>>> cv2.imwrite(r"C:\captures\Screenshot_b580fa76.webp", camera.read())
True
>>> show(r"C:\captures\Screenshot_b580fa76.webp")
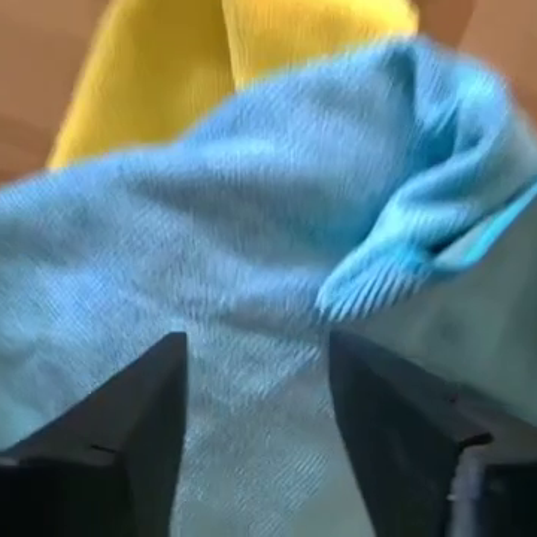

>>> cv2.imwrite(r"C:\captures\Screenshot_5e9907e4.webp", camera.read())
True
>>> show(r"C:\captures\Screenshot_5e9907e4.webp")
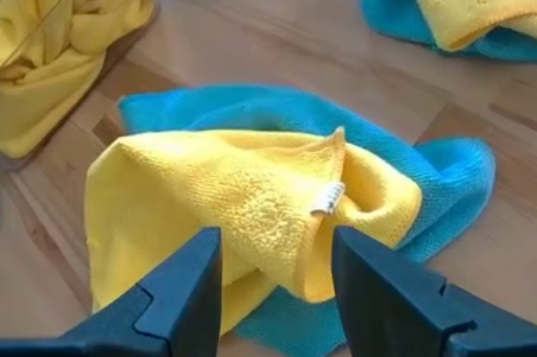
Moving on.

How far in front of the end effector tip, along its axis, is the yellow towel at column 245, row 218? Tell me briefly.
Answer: Still 11.2 centimetres.
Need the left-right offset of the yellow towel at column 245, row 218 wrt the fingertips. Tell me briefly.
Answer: Something like 0.8 centimetres left.
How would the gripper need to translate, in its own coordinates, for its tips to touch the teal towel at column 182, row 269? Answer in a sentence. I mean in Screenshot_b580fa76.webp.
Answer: The move is 2.1 centimetres left, 0.8 centimetres up and 3.0 centimetres forward.
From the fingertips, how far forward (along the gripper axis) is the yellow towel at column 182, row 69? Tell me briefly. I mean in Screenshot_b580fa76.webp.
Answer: 8.4 centimetres ahead.
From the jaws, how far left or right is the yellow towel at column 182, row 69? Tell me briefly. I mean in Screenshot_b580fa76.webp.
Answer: Roughly 2.4 centimetres left.
